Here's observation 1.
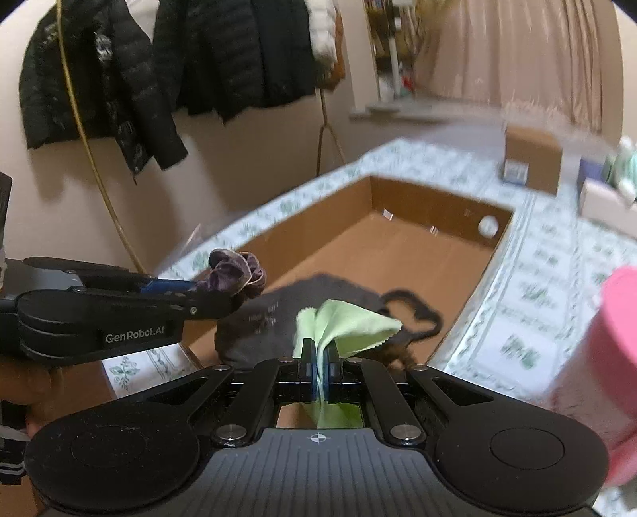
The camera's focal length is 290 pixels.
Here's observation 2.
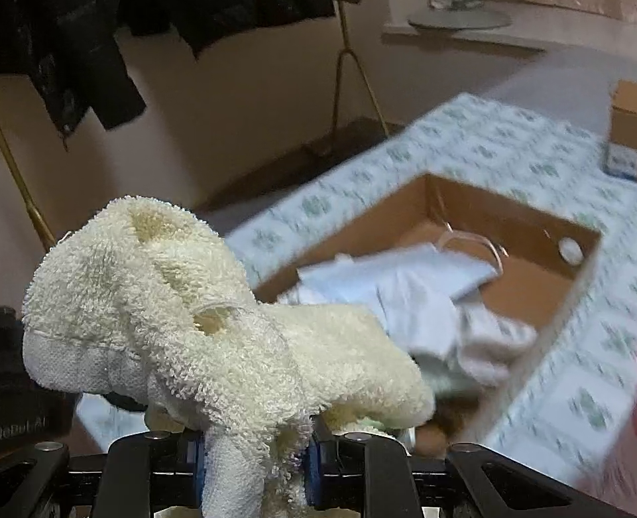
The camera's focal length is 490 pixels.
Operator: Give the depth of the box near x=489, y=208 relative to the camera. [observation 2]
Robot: roughly 501 mm
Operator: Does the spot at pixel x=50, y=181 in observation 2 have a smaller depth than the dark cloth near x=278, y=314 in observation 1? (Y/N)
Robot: N
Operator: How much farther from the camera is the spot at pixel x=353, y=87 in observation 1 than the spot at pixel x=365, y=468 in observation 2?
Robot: 1409 mm
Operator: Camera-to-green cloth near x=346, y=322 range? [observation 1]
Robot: roughly 159 mm
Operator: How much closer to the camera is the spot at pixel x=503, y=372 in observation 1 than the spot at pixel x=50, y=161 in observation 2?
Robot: 1010 mm
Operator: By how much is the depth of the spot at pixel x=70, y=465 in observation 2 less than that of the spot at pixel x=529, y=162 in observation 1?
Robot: 356 mm
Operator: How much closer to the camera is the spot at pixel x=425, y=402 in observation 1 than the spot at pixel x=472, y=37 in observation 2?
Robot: 1446 mm
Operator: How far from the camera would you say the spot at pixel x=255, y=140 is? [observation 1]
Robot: roughly 1371 mm
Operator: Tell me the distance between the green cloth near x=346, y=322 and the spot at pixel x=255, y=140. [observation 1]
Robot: roughly 1439 mm
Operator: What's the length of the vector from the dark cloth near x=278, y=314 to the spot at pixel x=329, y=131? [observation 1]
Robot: roughly 1600 mm
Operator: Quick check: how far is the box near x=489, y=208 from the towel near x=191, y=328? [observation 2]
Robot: roughly 455 mm
